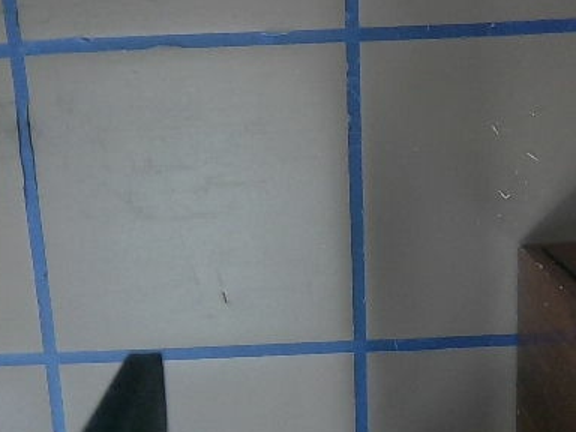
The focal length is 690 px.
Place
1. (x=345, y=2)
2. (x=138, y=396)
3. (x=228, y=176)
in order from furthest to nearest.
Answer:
(x=228, y=176) → (x=345, y=2) → (x=138, y=396)

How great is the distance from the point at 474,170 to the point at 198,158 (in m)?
0.204

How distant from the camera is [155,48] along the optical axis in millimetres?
497

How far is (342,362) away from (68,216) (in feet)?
0.772

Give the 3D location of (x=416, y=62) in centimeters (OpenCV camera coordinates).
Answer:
(9.3, -11.1, 49.2)

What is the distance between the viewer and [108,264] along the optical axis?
1.753 ft

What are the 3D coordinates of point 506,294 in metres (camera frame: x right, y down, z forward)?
(0.167, 0.060, 0.528)

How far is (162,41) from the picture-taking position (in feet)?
1.628

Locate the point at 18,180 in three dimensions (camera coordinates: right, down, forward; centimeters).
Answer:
(-19.9, -2.7, 52.3)

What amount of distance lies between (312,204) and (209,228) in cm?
8.0

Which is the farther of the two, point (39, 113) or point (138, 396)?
point (39, 113)

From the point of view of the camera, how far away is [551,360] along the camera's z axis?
1.522 feet

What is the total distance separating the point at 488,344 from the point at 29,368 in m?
0.354

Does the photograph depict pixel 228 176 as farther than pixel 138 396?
Yes

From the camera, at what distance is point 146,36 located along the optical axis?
1.627ft

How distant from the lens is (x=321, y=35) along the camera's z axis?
1.609 ft

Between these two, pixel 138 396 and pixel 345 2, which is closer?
pixel 138 396

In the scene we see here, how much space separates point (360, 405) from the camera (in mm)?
552

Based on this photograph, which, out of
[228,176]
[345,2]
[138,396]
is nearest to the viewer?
[138,396]

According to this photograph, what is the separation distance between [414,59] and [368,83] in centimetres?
3.8

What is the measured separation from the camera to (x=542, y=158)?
504 millimetres

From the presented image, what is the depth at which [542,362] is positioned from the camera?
48.2 centimetres

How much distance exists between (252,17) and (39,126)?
176mm
